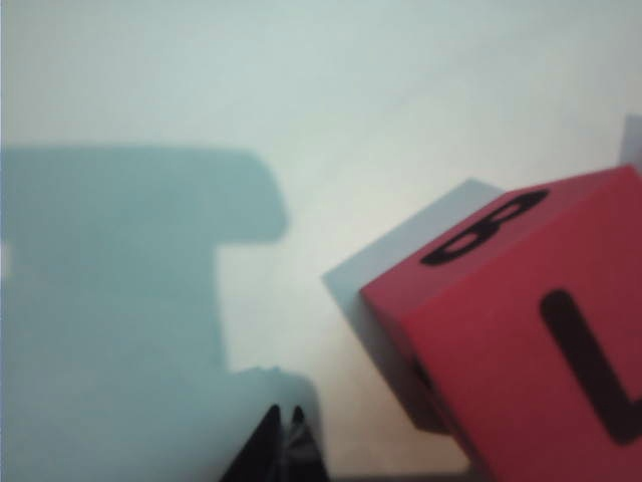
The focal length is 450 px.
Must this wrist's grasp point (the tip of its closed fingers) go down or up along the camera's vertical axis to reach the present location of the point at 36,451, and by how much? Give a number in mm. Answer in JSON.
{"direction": "down", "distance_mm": 20}

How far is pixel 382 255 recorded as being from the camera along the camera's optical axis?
0.130 meters

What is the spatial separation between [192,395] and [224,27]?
0.103 metres

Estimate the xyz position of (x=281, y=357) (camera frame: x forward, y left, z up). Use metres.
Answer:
(0.128, 0.014, -0.033)

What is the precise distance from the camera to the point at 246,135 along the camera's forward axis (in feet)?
0.420

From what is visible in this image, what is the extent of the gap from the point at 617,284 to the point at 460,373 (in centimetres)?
3.2

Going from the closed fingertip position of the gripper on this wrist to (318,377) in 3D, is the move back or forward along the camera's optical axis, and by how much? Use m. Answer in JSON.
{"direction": "forward", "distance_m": 0.034}

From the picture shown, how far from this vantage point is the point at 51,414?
125mm

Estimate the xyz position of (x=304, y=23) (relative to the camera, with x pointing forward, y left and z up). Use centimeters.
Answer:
(12.9, 0.7, 6.2)

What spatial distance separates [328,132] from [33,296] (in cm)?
9.3

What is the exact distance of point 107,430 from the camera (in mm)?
126

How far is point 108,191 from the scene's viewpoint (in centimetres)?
12.6

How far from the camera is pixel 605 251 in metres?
0.080

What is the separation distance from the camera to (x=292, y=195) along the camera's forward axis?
0.129 metres

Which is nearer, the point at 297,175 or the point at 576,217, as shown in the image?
the point at 576,217

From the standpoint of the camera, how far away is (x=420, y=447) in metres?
0.130

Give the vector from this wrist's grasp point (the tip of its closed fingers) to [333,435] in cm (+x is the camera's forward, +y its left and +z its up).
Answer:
(3.4, -1.0, -1.7)

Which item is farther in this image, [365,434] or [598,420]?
[365,434]

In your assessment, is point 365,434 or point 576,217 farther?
point 365,434

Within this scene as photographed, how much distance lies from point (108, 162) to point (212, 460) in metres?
0.087

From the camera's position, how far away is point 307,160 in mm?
129

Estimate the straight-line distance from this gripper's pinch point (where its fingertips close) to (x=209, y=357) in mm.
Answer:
41

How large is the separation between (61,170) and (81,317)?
0.041 meters

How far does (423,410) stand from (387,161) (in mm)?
72

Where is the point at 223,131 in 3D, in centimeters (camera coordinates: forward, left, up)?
(12.8, 3.0, 3.1)
